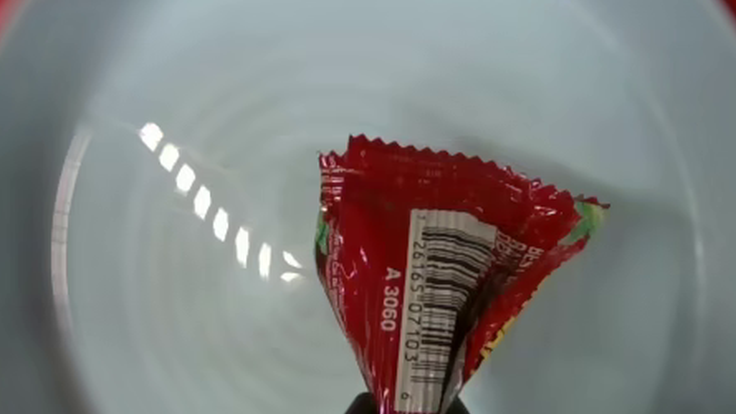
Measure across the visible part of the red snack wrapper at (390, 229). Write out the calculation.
Physical span ≈ 4.4 cm
Edges: (321, 172), (507, 326)
Span in pixels = √((507 − 321)² + (326 − 172)²) = 241 px
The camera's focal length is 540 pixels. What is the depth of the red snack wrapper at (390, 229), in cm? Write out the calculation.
Distance = focal length × physical span ÷ span in pixels = 540 × 4.4 ÷ 241 = 9.9 cm
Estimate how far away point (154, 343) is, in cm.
13.6
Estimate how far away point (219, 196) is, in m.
0.129
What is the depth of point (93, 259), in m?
0.137
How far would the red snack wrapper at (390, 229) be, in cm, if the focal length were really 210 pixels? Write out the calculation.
Distance = focal length × physical span ÷ span in pixels = 210 × 4.4 ÷ 241 = 3.8 cm
